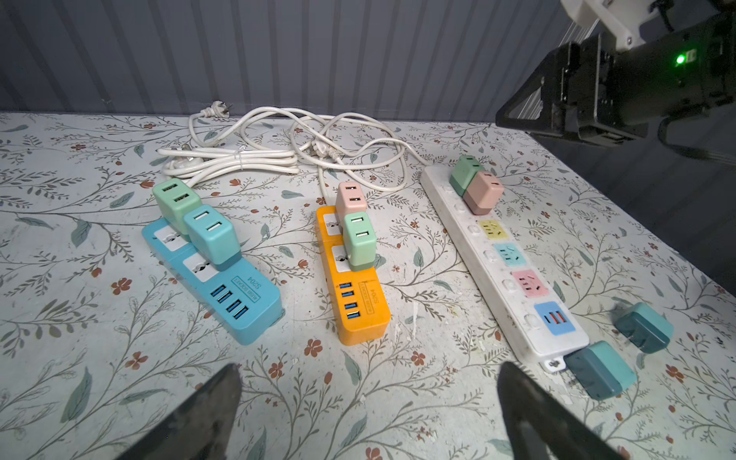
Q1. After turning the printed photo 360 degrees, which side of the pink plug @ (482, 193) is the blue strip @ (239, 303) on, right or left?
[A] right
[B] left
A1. B

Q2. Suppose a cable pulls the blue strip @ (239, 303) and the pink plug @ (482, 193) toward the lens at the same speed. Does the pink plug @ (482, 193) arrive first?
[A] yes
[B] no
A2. B

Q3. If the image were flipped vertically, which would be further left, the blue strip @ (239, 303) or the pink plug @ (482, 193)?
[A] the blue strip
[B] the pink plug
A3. A

